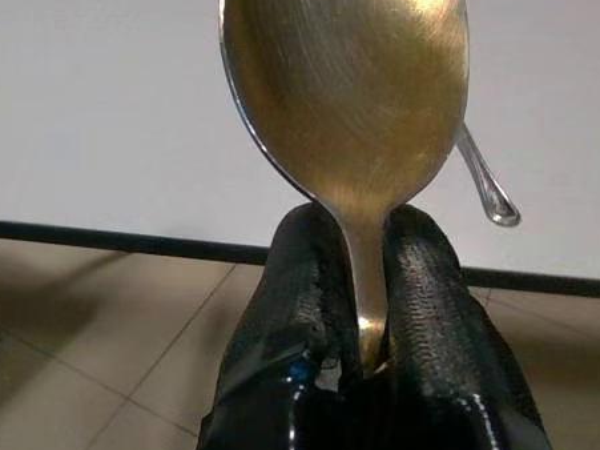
From the lens, the point at (x=23, y=360) is about 94 centimetres away.
The picture puts the point at (x=321, y=316) at a depth of 7 centimetres.
The distance from the camera to the point at (x=21, y=228) is 30 centimetres.
The estimated distance from the point at (x=21, y=228) to the point at (x=23, y=360) is 75 centimetres.
The distance between the lens and the point at (x=41, y=425) is 88 centimetres.
Along the camera's viewing axis, the point at (x=47, y=180) is 32 centimetres out.
